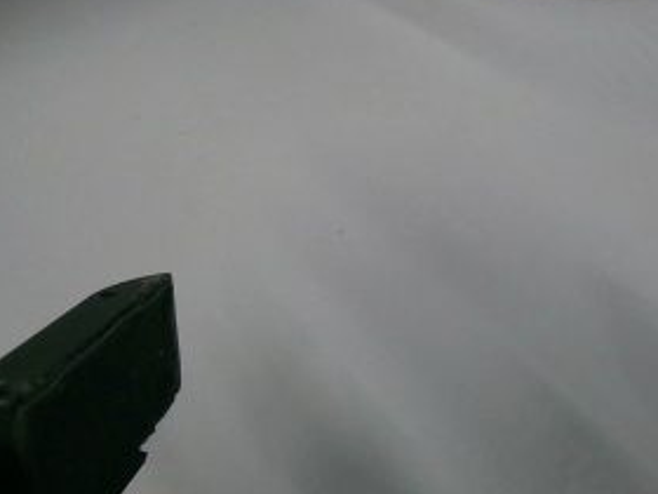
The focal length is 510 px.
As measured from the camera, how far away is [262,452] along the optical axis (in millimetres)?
120

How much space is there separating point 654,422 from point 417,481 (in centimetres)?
5.4

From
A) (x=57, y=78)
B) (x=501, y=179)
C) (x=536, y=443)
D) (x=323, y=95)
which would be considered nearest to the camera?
(x=536, y=443)

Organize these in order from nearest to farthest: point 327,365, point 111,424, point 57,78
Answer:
point 111,424, point 327,365, point 57,78

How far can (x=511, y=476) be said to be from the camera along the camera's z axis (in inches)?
4.18

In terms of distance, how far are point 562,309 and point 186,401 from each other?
9.8 cm

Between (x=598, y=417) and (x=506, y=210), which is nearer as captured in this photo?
(x=598, y=417)

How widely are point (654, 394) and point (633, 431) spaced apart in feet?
0.04

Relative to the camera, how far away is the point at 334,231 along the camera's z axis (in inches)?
6.07

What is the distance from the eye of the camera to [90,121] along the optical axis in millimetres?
208

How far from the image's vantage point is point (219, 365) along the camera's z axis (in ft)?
0.44

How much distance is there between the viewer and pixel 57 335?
68mm

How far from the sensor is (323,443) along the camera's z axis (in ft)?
0.39

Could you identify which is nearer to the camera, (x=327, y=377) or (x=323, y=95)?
(x=327, y=377)

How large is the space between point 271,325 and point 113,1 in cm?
21.1

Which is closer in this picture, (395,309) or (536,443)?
(536,443)

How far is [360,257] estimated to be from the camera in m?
0.15

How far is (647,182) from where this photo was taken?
14.5 centimetres

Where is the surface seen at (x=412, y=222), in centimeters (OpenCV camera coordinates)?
(2.5, -0.7, 15.1)

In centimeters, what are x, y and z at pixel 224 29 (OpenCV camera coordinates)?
(-4.6, -9.7, 23.2)

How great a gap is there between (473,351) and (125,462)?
0.08m

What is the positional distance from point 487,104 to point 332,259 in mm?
81

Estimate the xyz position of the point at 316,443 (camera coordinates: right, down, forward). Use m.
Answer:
(-0.003, 0.046, 0.119)
